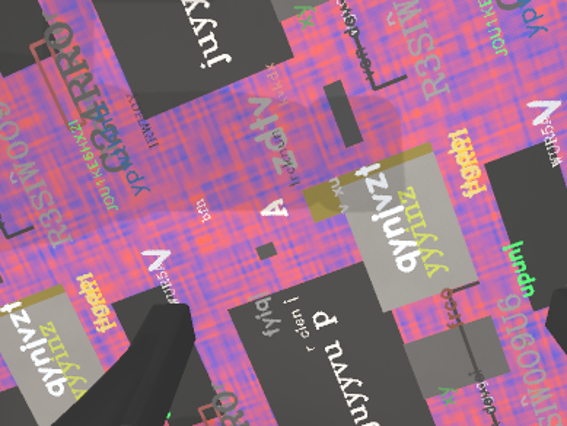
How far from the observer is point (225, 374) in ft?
0.684

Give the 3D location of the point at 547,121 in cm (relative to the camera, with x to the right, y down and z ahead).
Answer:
(11.3, -3.9, 16.7)

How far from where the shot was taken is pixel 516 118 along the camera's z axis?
0.554 ft

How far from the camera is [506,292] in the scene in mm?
182

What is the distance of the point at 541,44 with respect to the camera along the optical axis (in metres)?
0.163

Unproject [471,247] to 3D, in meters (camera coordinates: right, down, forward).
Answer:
(0.085, 0.015, 0.181)

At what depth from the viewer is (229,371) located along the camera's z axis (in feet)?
0.682

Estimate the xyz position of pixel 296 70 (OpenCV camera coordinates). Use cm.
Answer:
(0.6, -6.1, 17.9)

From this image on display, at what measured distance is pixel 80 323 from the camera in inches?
8.45

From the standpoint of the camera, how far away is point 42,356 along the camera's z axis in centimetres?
22.1

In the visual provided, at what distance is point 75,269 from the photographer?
21.0 centimetres

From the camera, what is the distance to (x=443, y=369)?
0.631ft
